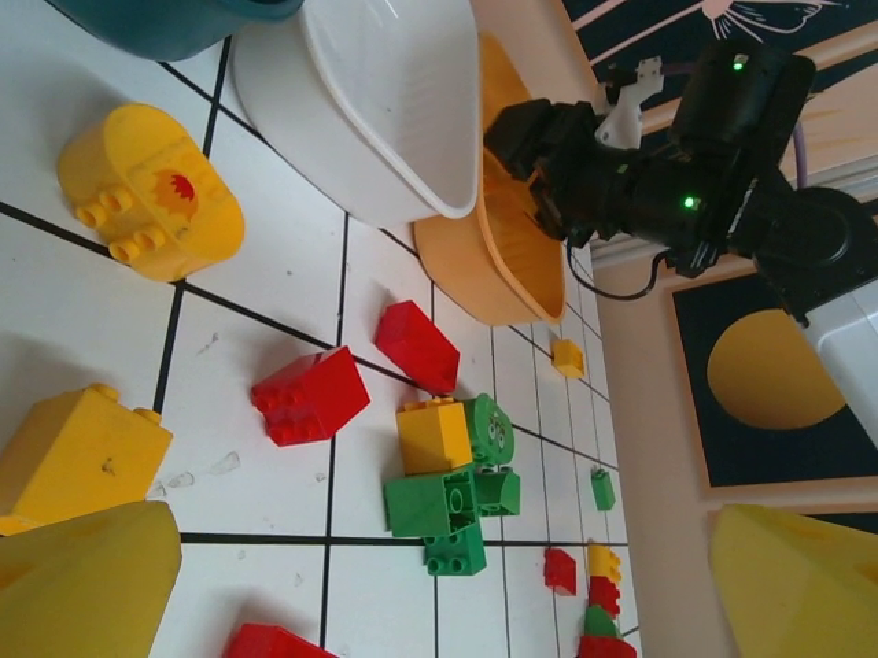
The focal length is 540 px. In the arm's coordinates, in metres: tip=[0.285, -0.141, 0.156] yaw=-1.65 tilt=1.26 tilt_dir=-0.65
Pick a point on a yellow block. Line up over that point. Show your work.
Yellow block: at (84, 455)
Spot straight below the gripper: (24, 559)
Error right in the image: about -0.007 m, after correcting for the viewing angle (in raw pixels, the point is right of the landing spot)
Error up in the image: about 0.026 m
Image right, in the arm's axes = (cos(yaw), sin(yaw)) = (cos(-1.65), sin(-1.65)) = (-0.079, -0.997)
Image up, in the arm's axes = (-sin(yaw), cos(yaw)) = (0.997, -0.079)
Move = error right * image right + error up * image up = -0.007 * (-0.079, -0.997) + 0.026 * (0.997, -0.079) = (0.026, 0.005) m
Target = tip + move = (0.285, -0.141) + (0.026, 0.005) = (0.311, -0.136) m
Length of the move = sqrt(0.026^2 + 0.005^2) = 0.026 m
Lined up to begin with (within 0.02 m)? 0.026 >= 0.02, so no
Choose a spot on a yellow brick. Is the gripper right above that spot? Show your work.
Yellow brick: at (434, 435)
Spot straight below the gripper: (24, 559)
Error right in the image: about 0.186 m
Error up in the image: about 0.081 m
Image right, in the arm's axes = (cos(yaw), sin(yaw)) = (cos(-1.65), sin(-1.65)) = (-0.079, -0.997)
Image up, in the arm's axes = (-sin(yaw), cos(yaw)) = (0.997, -0.079)
Move = error right * image right + error up * image up = 0.186 * (-0.079, -0.997) + 0.081 * (0.997, -0.079) = (0.066, -0.192) m
Target = tip + move = (0.285, -0.141) + (0.066, -0.192) = (0.351, -0.333) m
Length of the move = sqrt(0.066^2 + (-0.192)^2) = 0.203 m
Lined up (within 0.02 m)? 0.203 >= 0.02, so no
